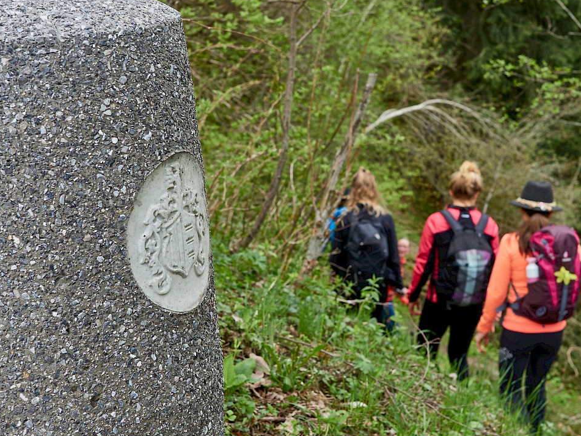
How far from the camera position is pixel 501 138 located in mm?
10616

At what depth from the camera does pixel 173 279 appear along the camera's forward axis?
168 cm

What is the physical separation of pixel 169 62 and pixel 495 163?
10.1 m

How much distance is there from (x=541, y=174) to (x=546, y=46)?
11.3ft

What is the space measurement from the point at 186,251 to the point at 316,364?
7.12ft

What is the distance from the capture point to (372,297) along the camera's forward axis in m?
4.70

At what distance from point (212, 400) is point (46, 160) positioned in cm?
80

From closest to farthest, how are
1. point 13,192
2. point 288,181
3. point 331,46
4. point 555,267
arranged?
point 13,192
point 555,267
point 288,181
point 331,46

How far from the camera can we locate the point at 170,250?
167 cm

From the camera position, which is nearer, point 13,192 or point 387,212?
point 13,192

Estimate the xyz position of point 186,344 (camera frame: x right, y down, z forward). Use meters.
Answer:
(-0.27, 0.33, 1.73)

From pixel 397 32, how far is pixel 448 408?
768 cm

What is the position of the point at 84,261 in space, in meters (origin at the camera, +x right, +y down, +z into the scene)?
(-0.48, 0.10, 1.54)

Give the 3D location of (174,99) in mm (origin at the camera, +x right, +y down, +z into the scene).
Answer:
(-295, -302, 1697)

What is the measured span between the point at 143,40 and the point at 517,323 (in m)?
3.58

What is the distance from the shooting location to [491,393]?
14.1 feet

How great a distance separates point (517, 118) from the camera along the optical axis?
42.0 ft

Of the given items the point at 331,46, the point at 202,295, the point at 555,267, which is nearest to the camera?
the point at 202,295

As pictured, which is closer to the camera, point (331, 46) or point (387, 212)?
point (387, 212)

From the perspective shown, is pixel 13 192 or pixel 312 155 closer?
pixel 13 192

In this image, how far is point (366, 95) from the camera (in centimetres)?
462

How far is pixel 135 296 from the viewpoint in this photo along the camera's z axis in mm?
1605

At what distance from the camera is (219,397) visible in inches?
75.3
